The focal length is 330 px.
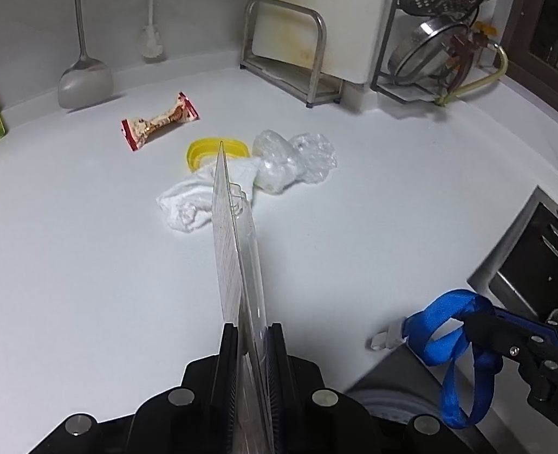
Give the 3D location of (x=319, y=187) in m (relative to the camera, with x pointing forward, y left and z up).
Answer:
(0.394, -0.049, 0.047)

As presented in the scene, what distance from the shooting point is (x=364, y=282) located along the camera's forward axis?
30.5cm

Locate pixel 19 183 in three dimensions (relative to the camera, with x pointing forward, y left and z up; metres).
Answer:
(0.329, 0.331, 0.063)

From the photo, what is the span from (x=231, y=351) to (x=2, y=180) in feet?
1.43

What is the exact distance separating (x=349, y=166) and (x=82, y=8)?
49.2cm

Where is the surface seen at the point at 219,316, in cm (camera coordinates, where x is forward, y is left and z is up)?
(25.8, 4.8, -7.2)

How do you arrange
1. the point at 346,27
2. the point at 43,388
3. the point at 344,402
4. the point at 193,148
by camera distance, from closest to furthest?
1. the point at 344,402
2. the point at 43,388
3. the point at 193,148
4. the point at 346,27

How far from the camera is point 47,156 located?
373 millimetres

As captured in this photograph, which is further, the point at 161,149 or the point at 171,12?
the point at 171,12

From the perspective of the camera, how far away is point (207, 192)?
327mm

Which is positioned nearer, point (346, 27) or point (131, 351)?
point (131, 351)

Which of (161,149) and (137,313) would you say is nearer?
(137,313)

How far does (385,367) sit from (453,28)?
520 millimetres

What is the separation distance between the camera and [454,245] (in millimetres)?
365

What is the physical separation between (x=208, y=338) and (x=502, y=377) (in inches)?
11.18

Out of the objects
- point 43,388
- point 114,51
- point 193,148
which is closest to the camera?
point 43,388

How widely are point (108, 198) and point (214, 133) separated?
181 millimetres

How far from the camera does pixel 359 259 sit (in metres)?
0.32

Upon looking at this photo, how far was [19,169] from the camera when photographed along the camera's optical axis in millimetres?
348

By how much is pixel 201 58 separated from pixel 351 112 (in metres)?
0.31

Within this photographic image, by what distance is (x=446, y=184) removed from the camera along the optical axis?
45.8 cm

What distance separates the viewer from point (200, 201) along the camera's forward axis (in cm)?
32.2

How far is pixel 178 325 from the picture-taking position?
24.5cm
